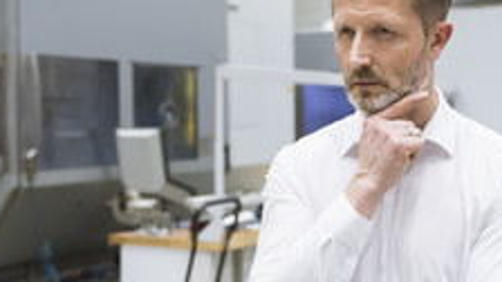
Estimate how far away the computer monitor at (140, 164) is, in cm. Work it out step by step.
Edge pixels: (140, 128), (140, 194)
Actual span ≈ 38.1 cm
Apparent span = 194 - 128 = 66 px
Focal length ≈ 920 px
Depth = focal length * actual span / apparent span = 920 * 38.1 / 66 = 531.1 cm
